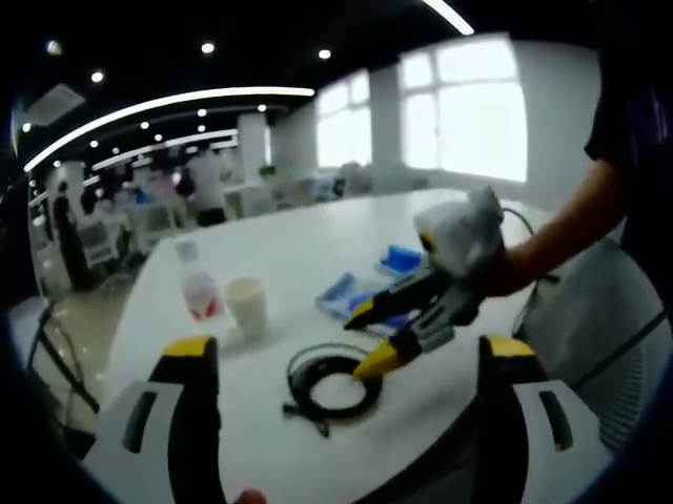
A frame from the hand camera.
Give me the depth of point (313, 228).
about 34.8 inches
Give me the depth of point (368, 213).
about 42.6 inches
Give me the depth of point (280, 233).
about 32.6 inches
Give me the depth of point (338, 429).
about 7.1 inches
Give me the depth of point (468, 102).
about 75.2 inches
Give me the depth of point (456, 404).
about 7.5 inches
